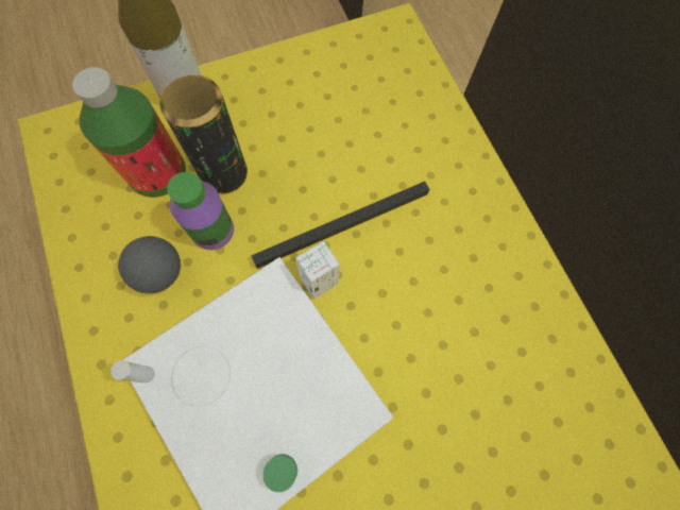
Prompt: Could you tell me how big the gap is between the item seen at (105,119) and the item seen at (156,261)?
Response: 60 millimeters

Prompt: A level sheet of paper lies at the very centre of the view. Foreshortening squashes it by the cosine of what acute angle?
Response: 19 degrees

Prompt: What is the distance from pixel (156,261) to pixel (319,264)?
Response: 153 millimeters

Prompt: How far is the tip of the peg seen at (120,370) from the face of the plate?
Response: 55 millimeters

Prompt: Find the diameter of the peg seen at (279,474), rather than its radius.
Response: 28 millimeters

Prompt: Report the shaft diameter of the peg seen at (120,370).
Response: 15 millimeters

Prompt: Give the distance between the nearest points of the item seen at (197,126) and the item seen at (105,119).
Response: 17 millimeters

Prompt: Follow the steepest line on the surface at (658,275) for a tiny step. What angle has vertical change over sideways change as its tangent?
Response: 90 degrees

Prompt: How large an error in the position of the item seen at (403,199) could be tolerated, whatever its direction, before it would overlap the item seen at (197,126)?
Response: 80 millimeters

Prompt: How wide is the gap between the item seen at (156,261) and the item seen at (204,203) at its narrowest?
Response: 18 millimeters

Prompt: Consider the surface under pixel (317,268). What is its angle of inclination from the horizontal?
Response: 1 degree

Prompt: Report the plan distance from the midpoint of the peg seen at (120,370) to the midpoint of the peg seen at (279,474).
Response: 150 millimeters

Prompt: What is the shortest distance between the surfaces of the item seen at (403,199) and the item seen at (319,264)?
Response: 25 millimeters

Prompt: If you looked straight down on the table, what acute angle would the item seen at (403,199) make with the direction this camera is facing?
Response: 61 degrees

